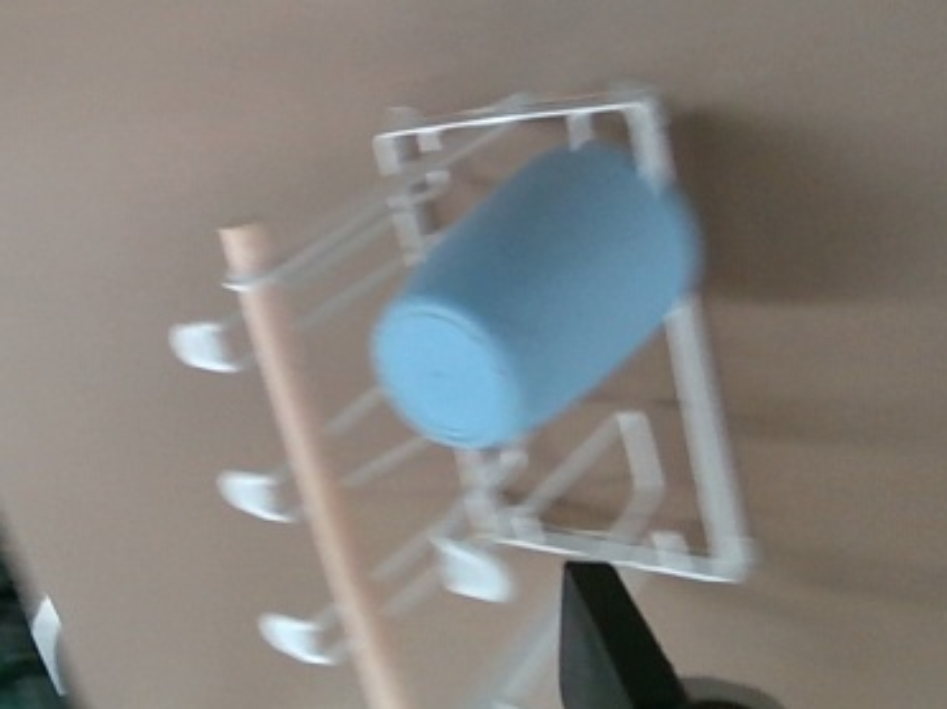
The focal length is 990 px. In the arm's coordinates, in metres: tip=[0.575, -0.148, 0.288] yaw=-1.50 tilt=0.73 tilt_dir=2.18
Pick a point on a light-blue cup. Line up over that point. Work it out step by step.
Light-blue cup: at (534, 299)
Going straight down, the gripper lands at: (773, 143)
Gap right in the image: about -0.025 m
Gap up in the image: about -0.010 m
Image right, in the arm's axes = (cos(yaw), sin(yaw)) = (cos(-1.50), sin(-1.50)) = (0.071, -0.997)
Image up, in the arm's axes = (-sin(yaw), cos(yaw)) = (0.997, 0.071)
Move = gap right * image right + gap up * image up = -0.025 * (0.071, -0.997) + (-0.010) * (0.997, 0.071) = (-0.012, 0.024) m
New position = tip + move = (0.575, -0.148) + (-0.012, 0.024) = (0.563, -0.124) m
Distance to move = sqrt((-0.012)^2 + 0.024^2) = 0.027 m
Lined up before moving (within 0.02 m)? 0.027 >= 0.02, so no
